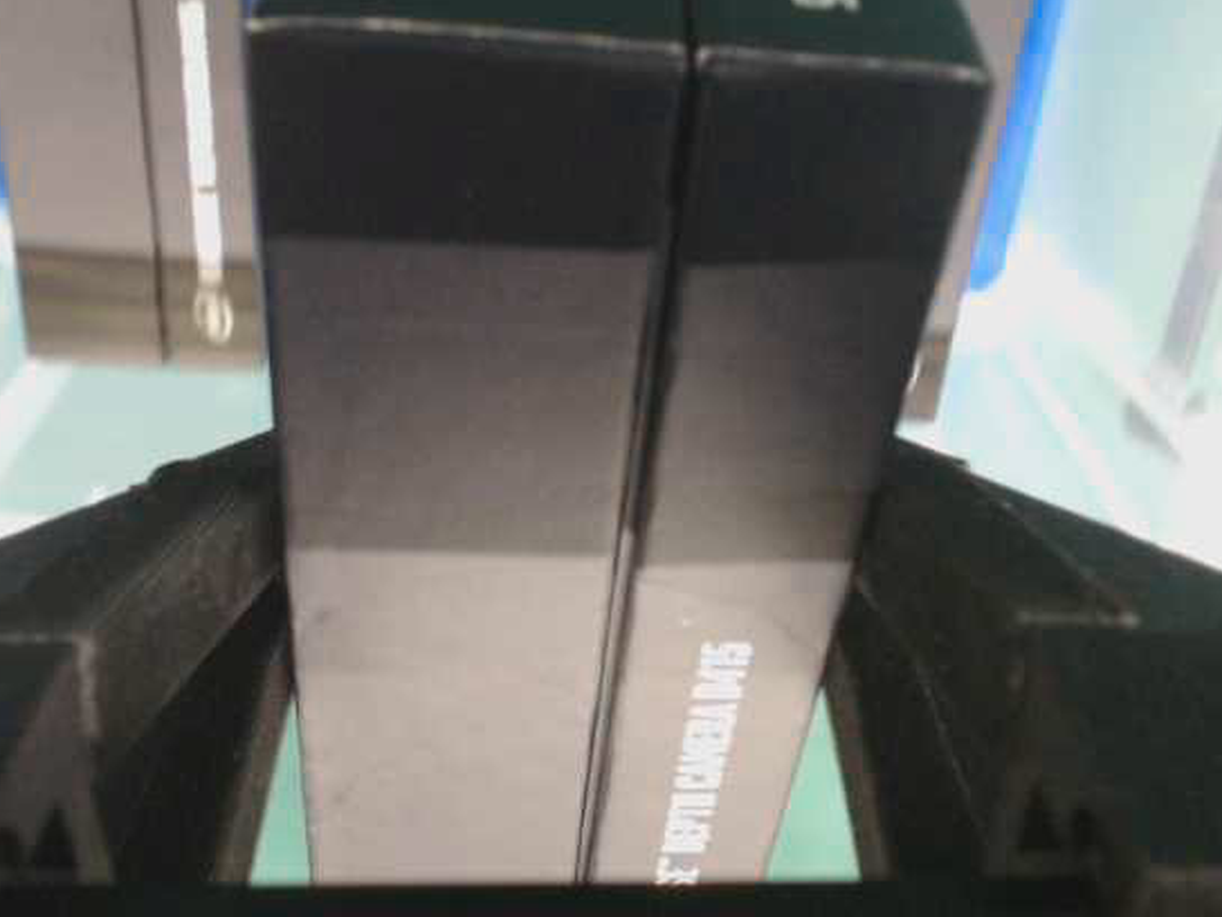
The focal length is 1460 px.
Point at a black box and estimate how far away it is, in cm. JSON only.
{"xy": [468, 28], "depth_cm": 9.3}
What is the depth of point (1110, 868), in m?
0.078
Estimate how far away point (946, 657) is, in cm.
10.0
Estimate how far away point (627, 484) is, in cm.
12.3
